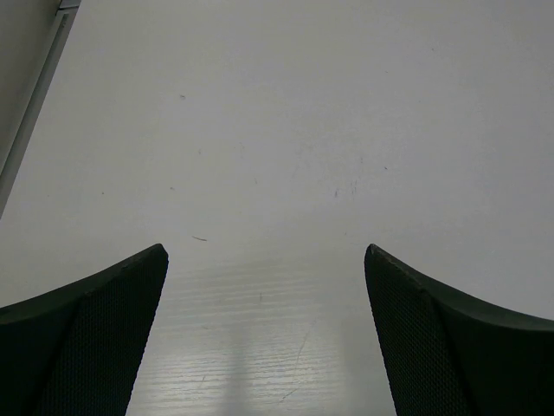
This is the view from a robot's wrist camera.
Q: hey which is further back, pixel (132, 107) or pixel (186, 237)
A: Pixel (132, 107)
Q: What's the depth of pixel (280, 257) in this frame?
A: ~24.6 cm
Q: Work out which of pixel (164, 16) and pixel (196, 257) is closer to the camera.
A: Pixel (196, 257)
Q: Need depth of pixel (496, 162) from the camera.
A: ~27.6 cm
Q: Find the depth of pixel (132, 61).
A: ~37.5 cm
